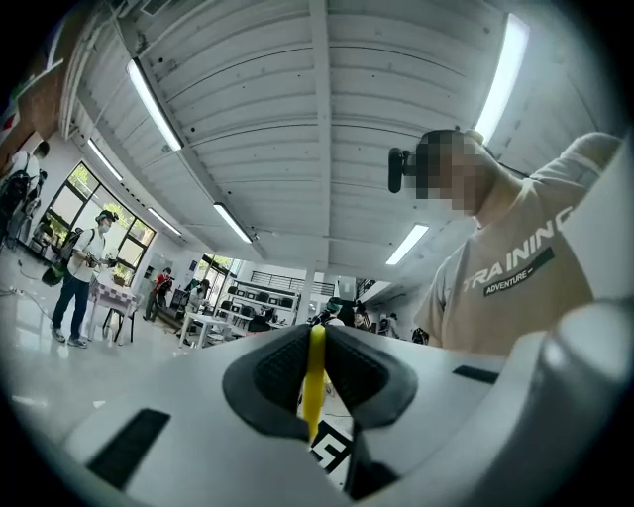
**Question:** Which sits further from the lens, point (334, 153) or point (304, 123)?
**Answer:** Point (334, 153) sits farther back.

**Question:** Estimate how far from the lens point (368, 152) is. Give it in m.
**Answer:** That's 1.41 m.

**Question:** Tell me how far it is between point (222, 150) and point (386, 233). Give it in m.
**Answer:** My estimate is 2.95 m.

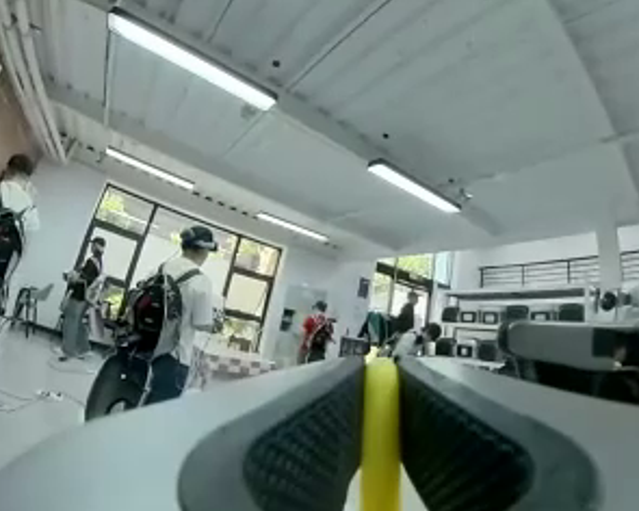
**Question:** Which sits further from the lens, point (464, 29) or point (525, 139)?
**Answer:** Point (525, 139) sits farther back.

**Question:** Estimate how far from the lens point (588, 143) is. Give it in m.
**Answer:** That's 2.06 m.

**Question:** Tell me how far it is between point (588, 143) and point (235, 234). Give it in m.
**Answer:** My estimate is 5.06 m.

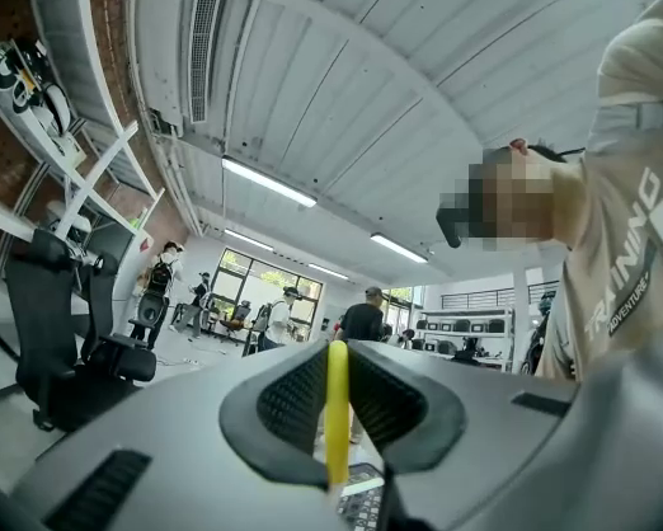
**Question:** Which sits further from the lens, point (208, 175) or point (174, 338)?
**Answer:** Point (174, 338) sits farther back.

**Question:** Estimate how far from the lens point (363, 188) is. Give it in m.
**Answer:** That's 2.37 m.

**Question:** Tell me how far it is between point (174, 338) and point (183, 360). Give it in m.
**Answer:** My estimate is 1.19 m.

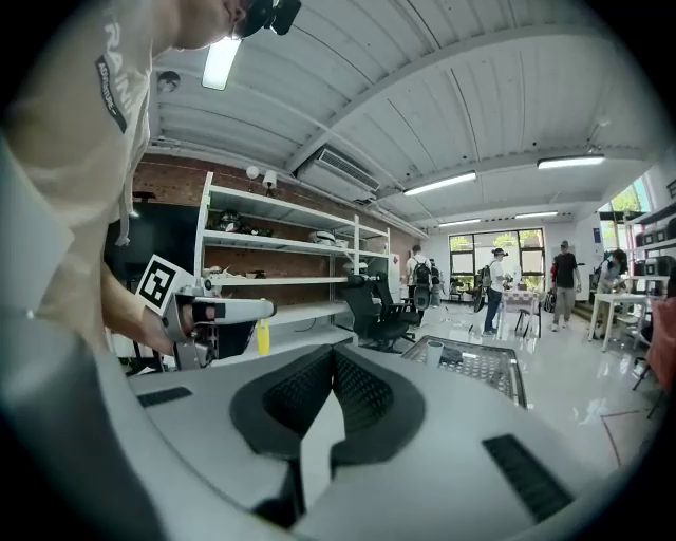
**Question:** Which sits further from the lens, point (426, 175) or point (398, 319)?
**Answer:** Point (426, 175) sits farther back.

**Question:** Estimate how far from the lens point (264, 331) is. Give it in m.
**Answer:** That's 0.20 m.

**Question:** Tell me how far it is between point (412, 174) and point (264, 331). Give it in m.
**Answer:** My estimate is 3.36 m.

